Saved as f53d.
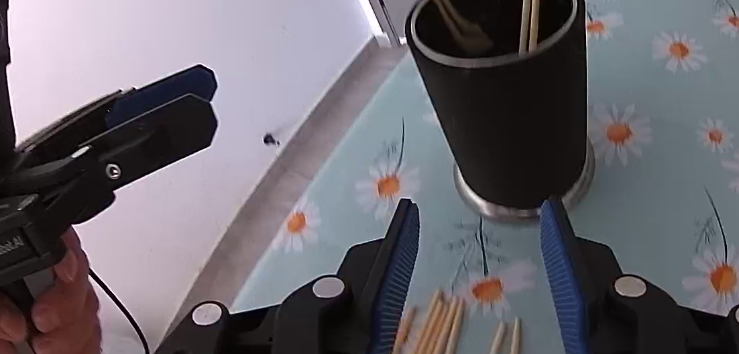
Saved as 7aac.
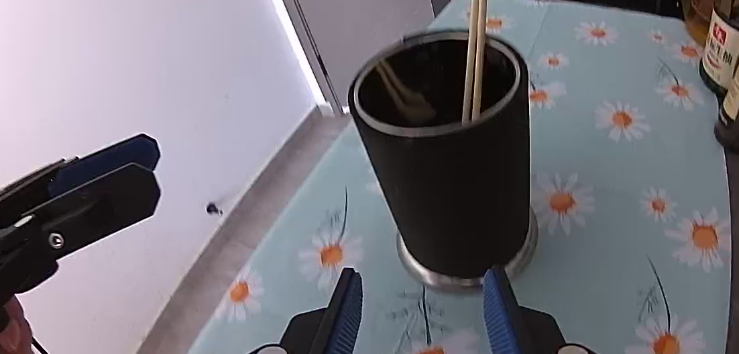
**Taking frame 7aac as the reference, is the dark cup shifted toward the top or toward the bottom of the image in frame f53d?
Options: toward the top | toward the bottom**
toward the top

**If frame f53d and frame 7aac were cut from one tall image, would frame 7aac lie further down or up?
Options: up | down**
up

